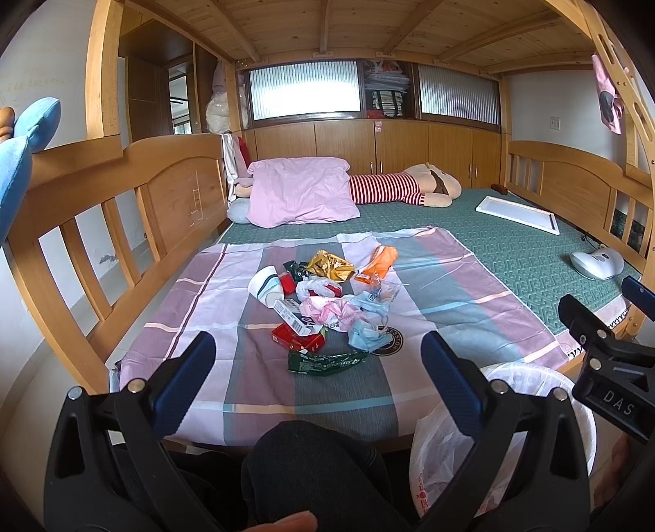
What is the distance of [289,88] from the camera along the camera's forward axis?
135.5 centimetres

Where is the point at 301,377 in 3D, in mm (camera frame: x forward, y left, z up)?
(401, 27, -196)

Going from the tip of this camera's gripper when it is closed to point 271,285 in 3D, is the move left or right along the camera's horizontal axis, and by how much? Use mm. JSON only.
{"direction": "left", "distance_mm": 106}

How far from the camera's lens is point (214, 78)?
53.46 inches

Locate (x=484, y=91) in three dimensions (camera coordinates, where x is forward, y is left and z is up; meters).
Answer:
(1.241, -1.268, 1.296)

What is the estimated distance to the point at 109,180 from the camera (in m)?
0.412

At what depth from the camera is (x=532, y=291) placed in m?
0.508

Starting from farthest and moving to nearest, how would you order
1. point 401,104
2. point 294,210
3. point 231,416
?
point 401,104 > point 294,210 > point 231,416

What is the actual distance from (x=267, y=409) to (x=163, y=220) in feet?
2.064

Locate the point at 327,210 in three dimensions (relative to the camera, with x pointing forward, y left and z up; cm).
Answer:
(106.0, -4.4, 22.6)

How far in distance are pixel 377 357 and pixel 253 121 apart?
5.282 feet

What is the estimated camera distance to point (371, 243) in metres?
0.834

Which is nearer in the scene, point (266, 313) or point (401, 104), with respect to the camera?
point (266, 313)

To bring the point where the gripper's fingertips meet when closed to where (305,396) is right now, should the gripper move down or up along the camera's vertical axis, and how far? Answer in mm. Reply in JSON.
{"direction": "down", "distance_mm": 179}

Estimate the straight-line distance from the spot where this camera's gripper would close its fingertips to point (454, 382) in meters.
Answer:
0.075

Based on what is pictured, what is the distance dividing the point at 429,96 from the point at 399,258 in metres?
1.384

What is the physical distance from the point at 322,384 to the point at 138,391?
1.202ft

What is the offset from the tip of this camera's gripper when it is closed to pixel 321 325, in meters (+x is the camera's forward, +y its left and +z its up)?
(0.315, -0.008, -0.077)

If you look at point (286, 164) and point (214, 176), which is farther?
point (286, 164)

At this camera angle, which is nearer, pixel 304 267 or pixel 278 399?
pixel 278 399

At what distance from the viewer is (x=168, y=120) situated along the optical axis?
2.247 meters

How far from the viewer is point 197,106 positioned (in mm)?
1335

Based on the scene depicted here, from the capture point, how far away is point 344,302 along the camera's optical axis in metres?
0.467

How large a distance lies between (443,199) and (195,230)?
46.96 inches

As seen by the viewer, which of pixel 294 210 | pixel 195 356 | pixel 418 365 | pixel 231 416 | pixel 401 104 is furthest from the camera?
pixel 401 104

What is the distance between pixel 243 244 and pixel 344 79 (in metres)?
1.285

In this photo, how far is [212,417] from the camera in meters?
0.327
